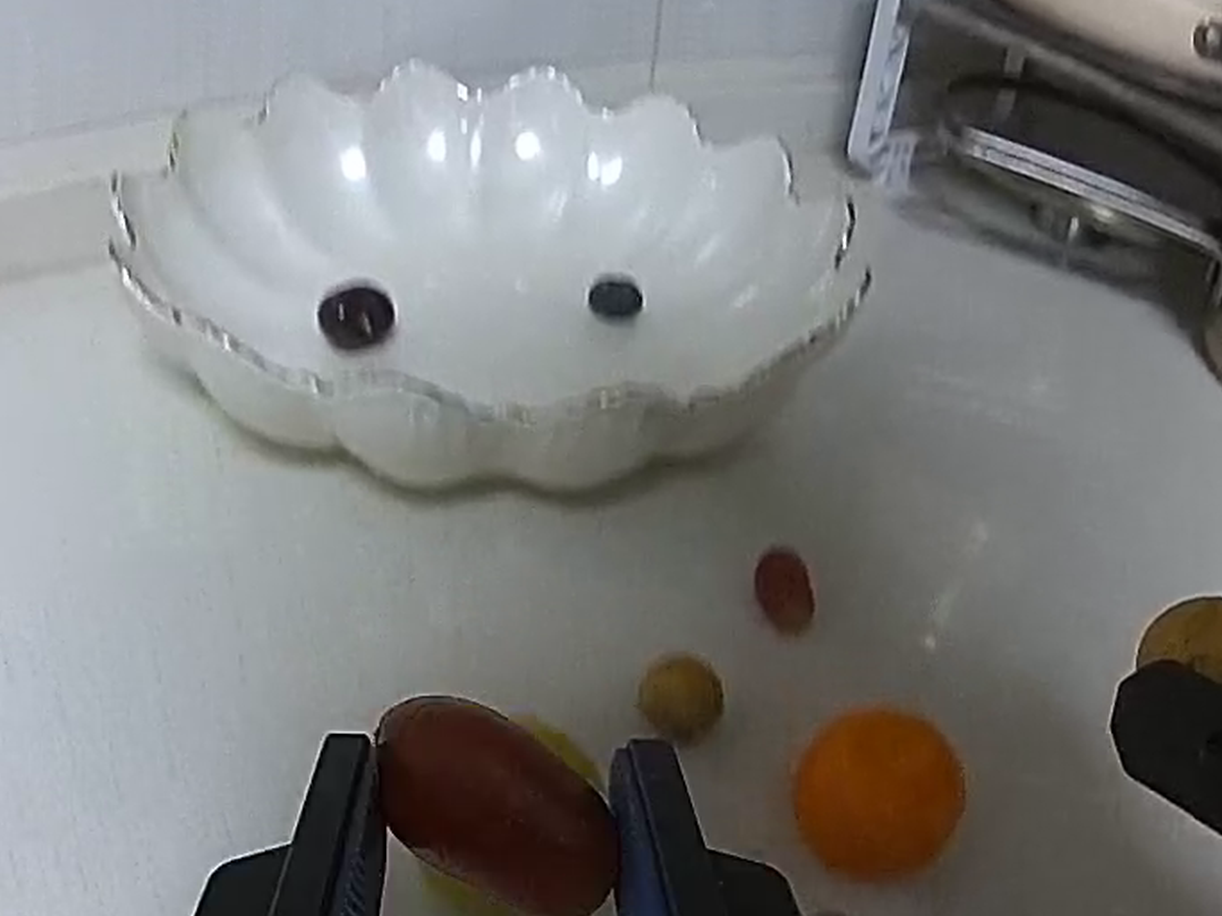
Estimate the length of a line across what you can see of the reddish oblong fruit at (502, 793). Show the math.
Physical size ~ 1.9 cm
Opposite edges: (453, 881), (537, 732)
Size in pixels = sqrt((537 - 453)**2 + (881 - 732)**2) = 171 px
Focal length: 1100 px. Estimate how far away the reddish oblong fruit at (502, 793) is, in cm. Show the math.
Distance = focal length * physical size / size in pixels = 1100 * 1.9 / 171 = 12.2 cm
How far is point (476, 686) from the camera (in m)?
0.311
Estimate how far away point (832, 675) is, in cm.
32.1
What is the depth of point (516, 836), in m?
0.111
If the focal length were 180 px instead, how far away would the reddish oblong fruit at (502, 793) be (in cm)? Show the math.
Distance = focal length * physical size / size in pixels = 180 * 1.9 / 171 = 2.0 cm
